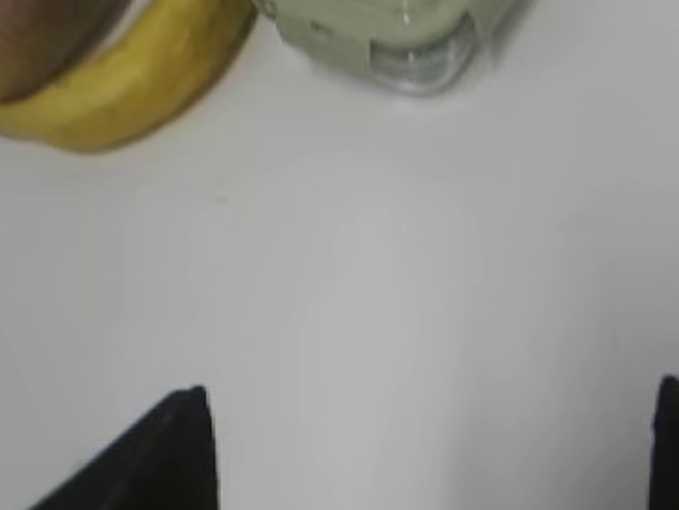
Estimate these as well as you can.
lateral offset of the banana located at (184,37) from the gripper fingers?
Left by 10.2 cm
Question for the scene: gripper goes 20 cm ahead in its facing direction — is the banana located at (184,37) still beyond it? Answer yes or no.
Yes
